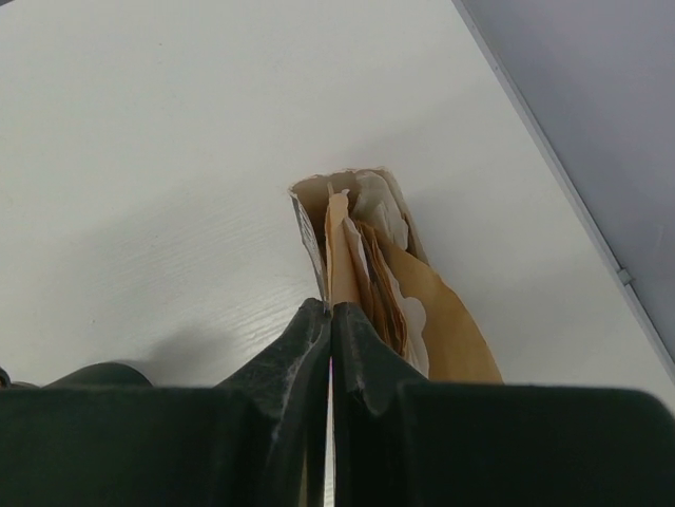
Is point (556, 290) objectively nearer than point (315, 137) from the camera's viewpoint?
Yes

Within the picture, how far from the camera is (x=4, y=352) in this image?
37.4 cm

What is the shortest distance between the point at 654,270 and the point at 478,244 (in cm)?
14.7

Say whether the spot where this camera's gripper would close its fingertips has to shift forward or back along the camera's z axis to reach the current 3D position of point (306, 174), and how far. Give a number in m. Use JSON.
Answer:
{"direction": "forward", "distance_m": 0.240}

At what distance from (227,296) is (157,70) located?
0.714 feet

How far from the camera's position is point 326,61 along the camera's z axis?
40.6cm

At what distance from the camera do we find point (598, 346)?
35.6 cm

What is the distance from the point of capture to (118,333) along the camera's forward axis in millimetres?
373

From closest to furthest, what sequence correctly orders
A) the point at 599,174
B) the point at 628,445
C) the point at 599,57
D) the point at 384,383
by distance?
the point at 628,445, the point at 384,383, the point at 599,57, the point at 599,174

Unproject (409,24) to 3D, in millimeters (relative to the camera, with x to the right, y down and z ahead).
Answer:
(65, -207, 409)

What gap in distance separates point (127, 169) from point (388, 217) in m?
0.277

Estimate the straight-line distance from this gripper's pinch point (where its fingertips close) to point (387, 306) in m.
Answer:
0.039

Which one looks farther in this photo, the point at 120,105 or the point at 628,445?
the point at 120,105

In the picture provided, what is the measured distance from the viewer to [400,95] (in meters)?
0.397

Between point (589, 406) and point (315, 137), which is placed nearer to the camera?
point (589, 406)

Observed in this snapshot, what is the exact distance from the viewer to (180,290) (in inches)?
14.82

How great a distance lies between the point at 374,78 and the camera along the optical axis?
0.401 m

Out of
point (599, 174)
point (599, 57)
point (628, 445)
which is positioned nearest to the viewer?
point (628, 445)

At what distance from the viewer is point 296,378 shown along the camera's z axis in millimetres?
81

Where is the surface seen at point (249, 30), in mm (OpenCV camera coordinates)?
(-81, -205, 414)

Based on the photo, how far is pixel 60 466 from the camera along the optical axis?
0.030 meters

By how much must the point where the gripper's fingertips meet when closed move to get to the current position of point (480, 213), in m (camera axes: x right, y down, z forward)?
(0.121, -0.050, 0.228)

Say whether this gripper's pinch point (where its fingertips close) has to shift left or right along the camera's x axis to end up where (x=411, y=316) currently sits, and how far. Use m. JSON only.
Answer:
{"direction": "right", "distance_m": 0.035}

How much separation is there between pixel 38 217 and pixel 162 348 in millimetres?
162

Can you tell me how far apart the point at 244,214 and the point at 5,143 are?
0.231 metres

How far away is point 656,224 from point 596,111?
10.0 cm

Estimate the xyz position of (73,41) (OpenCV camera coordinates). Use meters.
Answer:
(-0.247, -0.197, 0.420)
